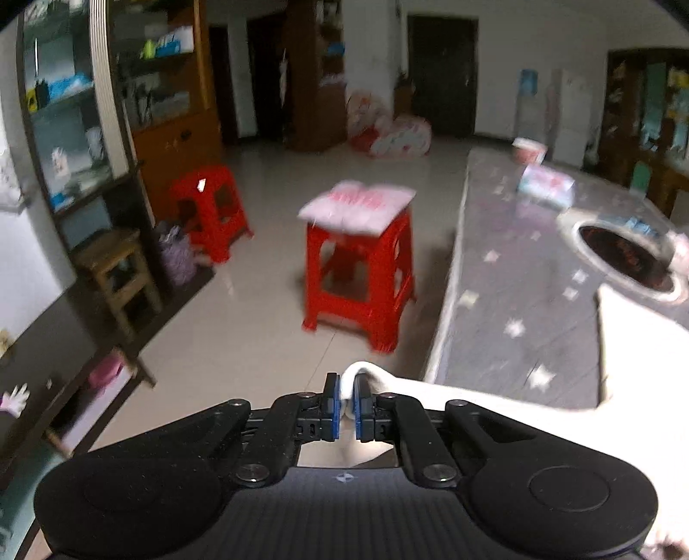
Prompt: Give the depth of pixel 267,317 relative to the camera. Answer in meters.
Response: Approximately 1.311 meters

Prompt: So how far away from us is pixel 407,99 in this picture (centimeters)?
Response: Approximately 358.5 centimeters

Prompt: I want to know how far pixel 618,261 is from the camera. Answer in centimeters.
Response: Approximately 40.7 centimeters

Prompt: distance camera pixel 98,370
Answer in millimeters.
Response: Approximately 872 millimeters

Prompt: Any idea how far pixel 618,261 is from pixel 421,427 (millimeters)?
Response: Approximately 570 millimeters

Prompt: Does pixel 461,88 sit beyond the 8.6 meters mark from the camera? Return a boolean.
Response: False

